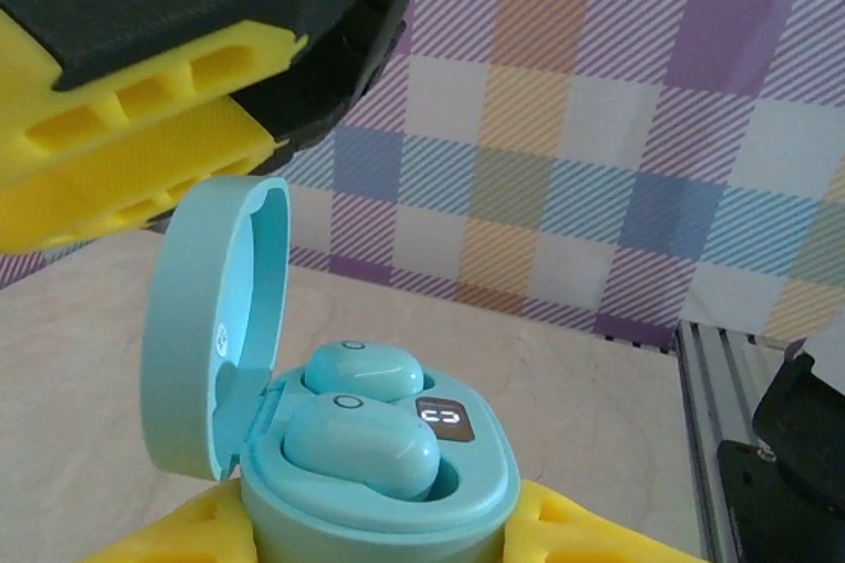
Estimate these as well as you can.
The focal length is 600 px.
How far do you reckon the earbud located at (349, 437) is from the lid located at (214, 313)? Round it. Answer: 2 centimeters
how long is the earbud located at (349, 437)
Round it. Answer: 2 centimeters
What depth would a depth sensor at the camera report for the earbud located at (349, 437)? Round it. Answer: 7 centimeters
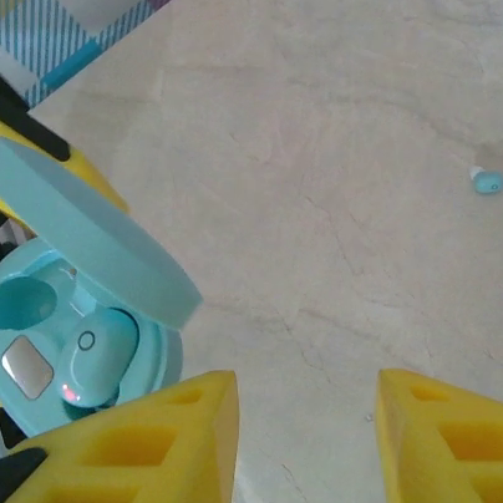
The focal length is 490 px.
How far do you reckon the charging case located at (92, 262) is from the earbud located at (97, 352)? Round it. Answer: 3 centimeters
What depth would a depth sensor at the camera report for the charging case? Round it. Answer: 8 centimeters
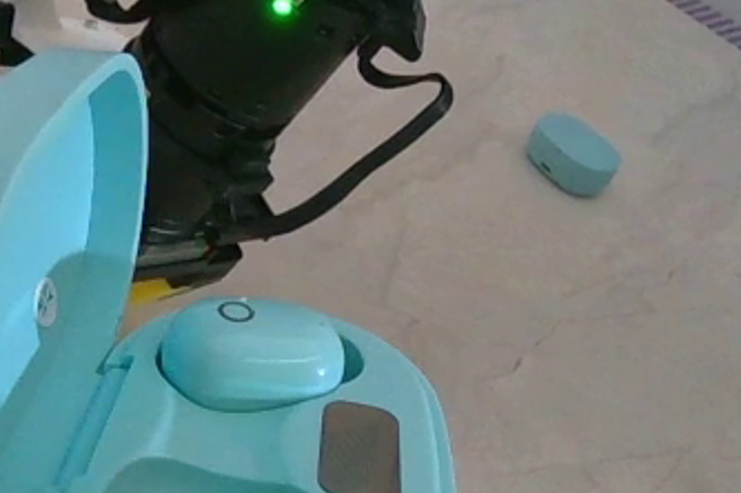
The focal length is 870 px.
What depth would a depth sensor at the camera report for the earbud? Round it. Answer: 10 centimeters
